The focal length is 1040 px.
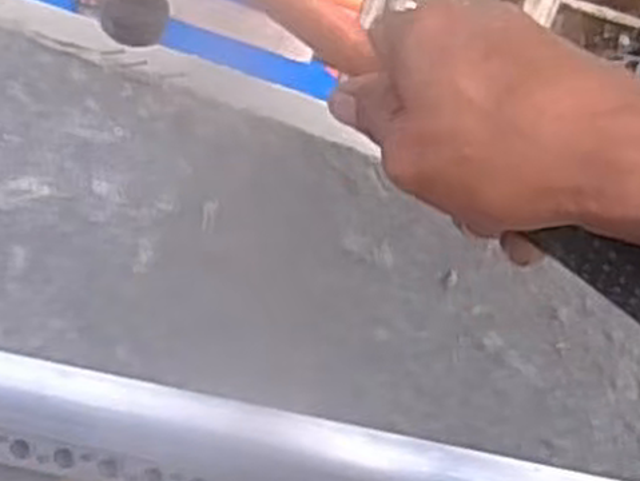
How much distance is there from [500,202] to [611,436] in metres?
0.19

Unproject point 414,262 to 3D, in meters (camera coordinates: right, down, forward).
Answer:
(0.039, 0.009, 0.428)

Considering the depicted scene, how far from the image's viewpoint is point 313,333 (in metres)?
0.44

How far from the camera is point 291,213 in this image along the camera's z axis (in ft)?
1.42

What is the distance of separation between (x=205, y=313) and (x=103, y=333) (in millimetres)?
47

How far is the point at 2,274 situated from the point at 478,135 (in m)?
0.26

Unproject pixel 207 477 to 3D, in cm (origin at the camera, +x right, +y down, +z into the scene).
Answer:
(-4.7, 9.9, 44.9)

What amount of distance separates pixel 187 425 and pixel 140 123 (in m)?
0.13

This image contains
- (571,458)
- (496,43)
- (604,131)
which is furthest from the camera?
(571,458)

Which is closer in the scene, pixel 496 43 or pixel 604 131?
pixel 604 131

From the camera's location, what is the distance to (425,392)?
440 millimetres

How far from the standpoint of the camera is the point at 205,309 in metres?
0.45

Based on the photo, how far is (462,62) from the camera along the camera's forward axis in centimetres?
28.9

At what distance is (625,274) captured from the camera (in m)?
0.30

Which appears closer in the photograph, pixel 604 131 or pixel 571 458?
pixel 604 131

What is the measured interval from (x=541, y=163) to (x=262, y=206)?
0.18 m

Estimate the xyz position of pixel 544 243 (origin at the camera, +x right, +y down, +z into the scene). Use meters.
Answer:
(0.070, 0.001, 0.323)

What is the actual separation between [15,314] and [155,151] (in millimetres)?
97

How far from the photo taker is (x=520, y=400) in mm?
431

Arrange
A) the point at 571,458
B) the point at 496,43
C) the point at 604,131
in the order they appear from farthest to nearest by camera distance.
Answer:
the point at 571,458
the point at 496,43
the point at 604,131

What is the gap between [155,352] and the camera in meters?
0.46

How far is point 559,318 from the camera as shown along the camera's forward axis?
424 millimetres
